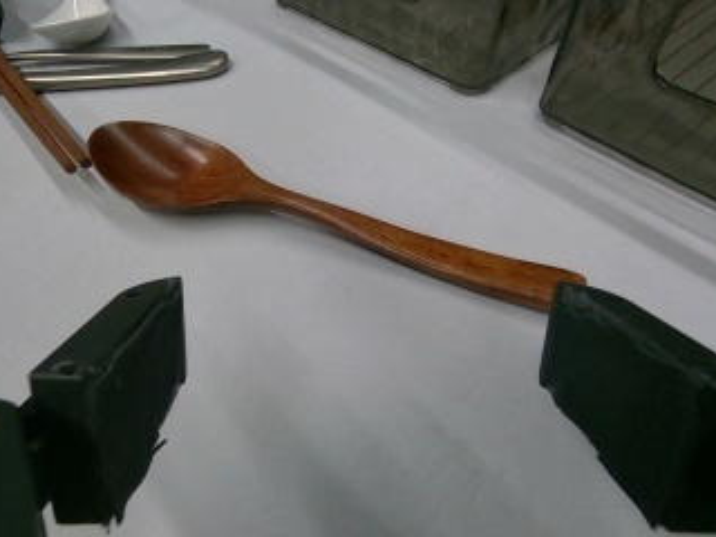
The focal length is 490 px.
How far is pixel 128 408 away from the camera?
0.216 feet

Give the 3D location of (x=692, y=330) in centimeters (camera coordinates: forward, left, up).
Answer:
(14.8, -9.5, -1.8)

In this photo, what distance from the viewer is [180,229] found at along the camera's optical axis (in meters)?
0.176

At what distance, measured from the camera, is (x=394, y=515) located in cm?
11.8

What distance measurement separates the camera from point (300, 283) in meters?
0.161

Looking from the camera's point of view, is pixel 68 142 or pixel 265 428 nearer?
pixel 265 428

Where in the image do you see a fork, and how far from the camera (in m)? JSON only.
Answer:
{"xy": [68, 54], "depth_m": 0.245}

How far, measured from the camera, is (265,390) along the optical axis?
138 mm

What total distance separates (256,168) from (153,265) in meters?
0.058

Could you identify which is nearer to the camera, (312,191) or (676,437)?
(676,437)

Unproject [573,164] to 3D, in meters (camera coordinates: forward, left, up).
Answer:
(0.192, -0.081, 0.040)

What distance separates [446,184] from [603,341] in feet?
0.374

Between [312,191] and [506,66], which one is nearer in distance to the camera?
[312,191]

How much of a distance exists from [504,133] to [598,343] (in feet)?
0.460

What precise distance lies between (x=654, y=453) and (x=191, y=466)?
0.104m

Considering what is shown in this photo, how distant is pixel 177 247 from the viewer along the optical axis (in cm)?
17.1

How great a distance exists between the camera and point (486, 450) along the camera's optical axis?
5.01 inches

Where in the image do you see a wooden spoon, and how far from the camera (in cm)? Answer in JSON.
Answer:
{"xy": [289, 202], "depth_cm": 16.8}

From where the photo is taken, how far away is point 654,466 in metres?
0.073
